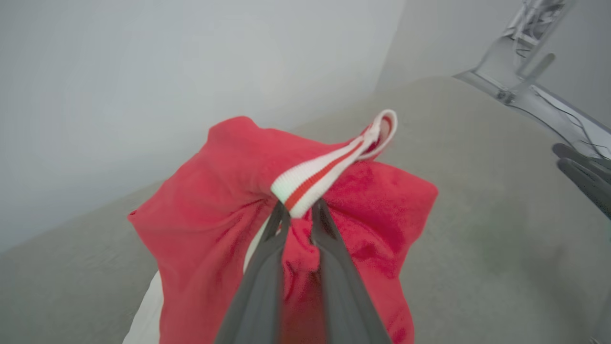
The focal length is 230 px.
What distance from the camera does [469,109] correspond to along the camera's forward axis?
54.3 cm

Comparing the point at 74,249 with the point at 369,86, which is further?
the point at 369,86

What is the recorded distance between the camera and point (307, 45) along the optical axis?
0.44 meters

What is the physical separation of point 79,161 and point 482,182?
26.20 inches

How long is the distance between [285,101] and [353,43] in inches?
7.38

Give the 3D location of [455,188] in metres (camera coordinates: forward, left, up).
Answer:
(0.363, -0.236, -0.036)

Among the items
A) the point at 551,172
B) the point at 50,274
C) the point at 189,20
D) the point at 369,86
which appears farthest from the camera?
the point at 369,86

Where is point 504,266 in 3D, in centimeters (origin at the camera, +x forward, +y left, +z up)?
(29.1, -25.9, -12.9)

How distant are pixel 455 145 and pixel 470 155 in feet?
0.11

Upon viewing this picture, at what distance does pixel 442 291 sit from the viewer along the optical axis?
0.27 metres

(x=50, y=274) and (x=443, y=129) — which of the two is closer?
(x=50, y=274)

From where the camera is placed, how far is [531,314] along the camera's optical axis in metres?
0.26

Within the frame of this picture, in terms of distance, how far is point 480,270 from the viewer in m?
0.28

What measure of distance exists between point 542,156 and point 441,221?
12.92 inches

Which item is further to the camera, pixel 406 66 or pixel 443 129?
pixel 406 66

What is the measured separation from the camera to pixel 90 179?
1.334 feet

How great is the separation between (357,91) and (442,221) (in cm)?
39.4

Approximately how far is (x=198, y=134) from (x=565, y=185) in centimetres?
69.3

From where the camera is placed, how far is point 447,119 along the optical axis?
49.7 centimetres

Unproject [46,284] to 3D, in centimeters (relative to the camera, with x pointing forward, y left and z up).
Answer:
(24.9, 29.4, -13.5)

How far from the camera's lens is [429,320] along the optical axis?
0.25 meters

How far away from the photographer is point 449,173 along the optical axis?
1.262ft

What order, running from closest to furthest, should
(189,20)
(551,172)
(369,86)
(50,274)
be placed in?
(50,274), (189,20), (551,172), (369,86)
